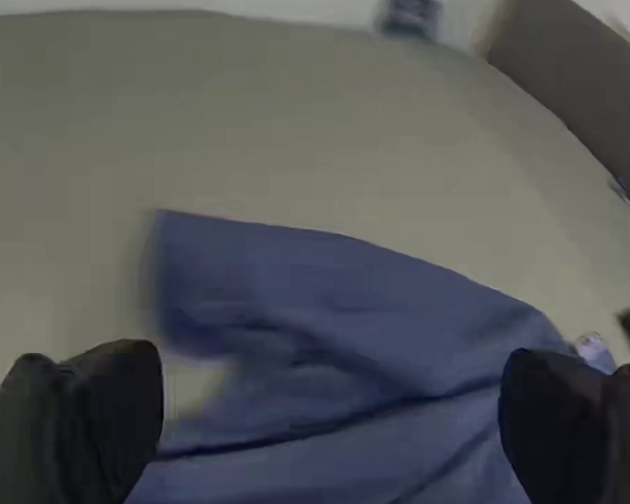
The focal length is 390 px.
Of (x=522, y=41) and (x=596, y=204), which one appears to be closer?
(x=596, y=204)

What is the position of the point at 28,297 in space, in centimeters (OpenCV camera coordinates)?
(-28.1, 5.7, 32.6)

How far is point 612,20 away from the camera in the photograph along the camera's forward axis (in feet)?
3.89

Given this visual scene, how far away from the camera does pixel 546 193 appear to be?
0.66m

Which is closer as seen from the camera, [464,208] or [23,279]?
[23,279]

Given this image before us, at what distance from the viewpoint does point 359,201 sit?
53.1cm

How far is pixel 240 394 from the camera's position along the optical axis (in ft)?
1.09

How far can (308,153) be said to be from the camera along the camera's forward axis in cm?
56.3

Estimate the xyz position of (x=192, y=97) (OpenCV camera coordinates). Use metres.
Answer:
(-0.199, -0.239, 0.573)

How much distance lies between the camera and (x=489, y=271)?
1.693 feet

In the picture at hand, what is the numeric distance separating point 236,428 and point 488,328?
278mm

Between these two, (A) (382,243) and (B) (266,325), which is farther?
(A) (382,243)

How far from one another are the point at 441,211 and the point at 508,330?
0.708 feet

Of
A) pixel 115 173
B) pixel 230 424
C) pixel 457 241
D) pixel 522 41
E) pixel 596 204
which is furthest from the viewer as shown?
pixel 522 41

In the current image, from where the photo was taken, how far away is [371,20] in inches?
38.77

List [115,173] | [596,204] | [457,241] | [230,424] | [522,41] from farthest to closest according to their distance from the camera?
[522,41] → [596,204] → [457,241] → [115,173] → [230,424]

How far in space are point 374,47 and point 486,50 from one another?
425 millimetres

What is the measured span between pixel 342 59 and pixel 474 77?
386 mm

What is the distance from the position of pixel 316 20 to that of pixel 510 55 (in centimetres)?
58.0

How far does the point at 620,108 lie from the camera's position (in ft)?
2.27

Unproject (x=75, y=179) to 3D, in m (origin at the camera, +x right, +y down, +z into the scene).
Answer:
(-0.293, -0.076, 0.419)

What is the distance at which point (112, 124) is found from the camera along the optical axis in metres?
0.49

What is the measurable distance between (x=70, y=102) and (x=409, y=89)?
26.16 inches
